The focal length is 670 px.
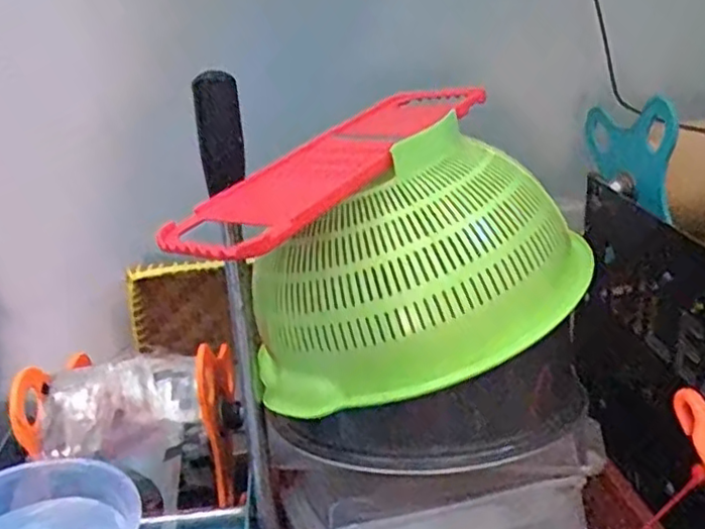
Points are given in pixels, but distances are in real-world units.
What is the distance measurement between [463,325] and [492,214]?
0.225ft

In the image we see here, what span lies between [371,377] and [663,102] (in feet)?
1.031

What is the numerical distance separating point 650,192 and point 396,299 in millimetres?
274

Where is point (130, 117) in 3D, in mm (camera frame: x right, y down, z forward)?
(-171, -113, 514)

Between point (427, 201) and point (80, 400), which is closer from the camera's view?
point (427, 201)

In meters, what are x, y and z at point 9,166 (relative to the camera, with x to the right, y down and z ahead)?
(-0.236, -0.068, 0.459)

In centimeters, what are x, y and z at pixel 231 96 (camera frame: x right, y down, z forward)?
(-7.4, -10.3, 40.7)

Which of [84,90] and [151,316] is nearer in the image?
[84,90]

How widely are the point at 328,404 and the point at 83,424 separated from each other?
22.4cm

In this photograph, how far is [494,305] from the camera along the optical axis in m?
0.380

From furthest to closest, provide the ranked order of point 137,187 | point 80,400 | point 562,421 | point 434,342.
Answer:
point 137,187 > point 80,400 > point 562,421 > point 434,342

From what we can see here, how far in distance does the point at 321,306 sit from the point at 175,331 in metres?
0.406

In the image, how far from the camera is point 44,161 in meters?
0.483

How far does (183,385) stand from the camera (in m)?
0.528

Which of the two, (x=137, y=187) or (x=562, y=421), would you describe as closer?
(x=562, y=421)

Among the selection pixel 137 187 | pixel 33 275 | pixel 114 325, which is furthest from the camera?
pixel 114 325

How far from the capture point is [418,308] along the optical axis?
14.74 inches

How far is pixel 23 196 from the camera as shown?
1.784 ft

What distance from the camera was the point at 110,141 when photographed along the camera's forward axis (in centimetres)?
53.2

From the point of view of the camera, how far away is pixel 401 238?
1.241ft

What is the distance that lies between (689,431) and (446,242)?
0.666ft

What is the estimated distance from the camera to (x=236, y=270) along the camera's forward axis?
42.0 cm

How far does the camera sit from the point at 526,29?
2.186 ft
